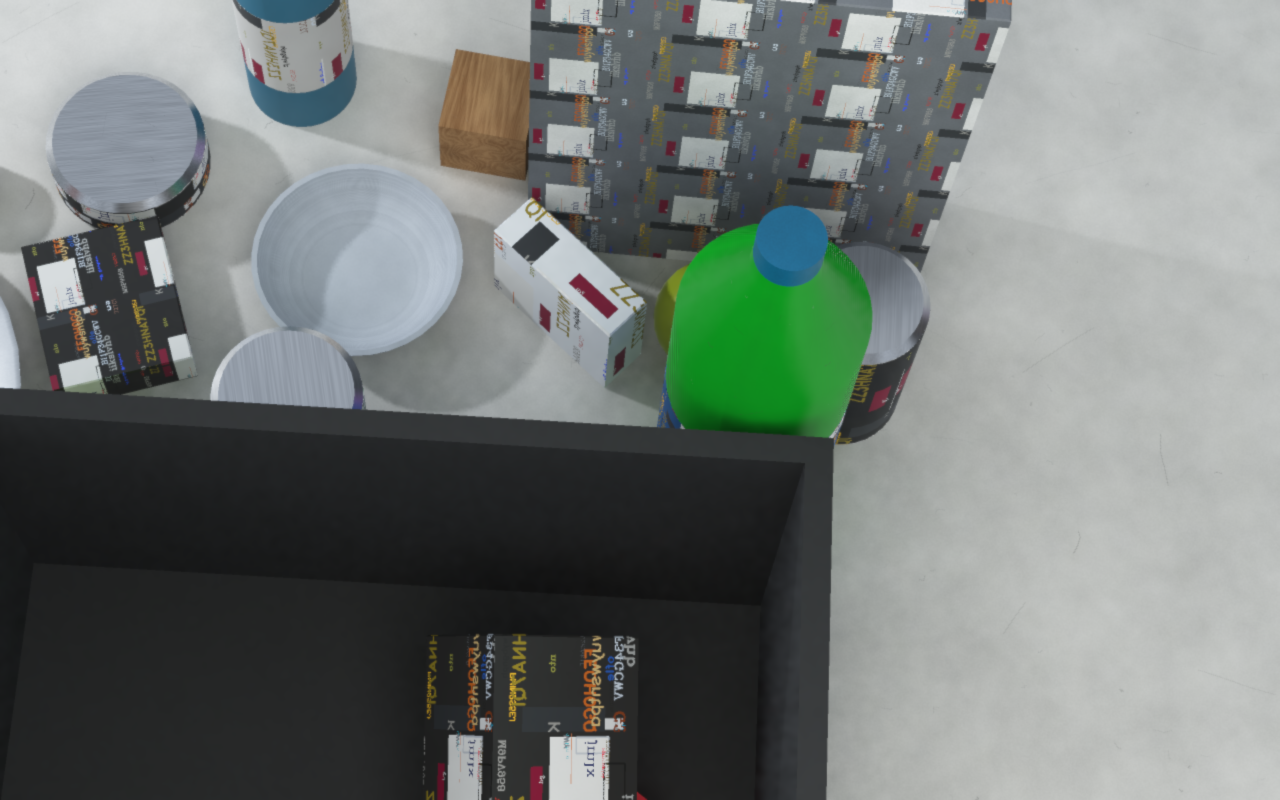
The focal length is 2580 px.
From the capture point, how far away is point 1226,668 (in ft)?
4.398

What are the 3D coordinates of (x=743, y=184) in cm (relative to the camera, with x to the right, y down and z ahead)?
(5.3, -11.0, 131.8)

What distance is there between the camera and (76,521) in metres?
1.261

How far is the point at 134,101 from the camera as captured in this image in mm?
1391

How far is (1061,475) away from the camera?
1.375 meters

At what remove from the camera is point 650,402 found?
1.380 m

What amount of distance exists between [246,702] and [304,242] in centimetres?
25.5

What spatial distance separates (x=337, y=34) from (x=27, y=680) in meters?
0.370

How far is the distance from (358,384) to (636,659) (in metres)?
0.193

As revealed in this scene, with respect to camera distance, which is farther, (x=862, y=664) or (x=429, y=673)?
(x=862, y=664)

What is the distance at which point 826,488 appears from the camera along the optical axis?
113.2 cm

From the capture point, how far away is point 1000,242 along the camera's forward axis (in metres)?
1.424

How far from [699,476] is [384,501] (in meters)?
0.156

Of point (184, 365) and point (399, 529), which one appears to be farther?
point (184, 365)

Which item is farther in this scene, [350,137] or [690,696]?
[350,137]

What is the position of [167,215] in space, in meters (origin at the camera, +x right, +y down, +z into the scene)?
(-0.254, -0.099, 1.389)

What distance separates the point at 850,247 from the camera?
4.211ft
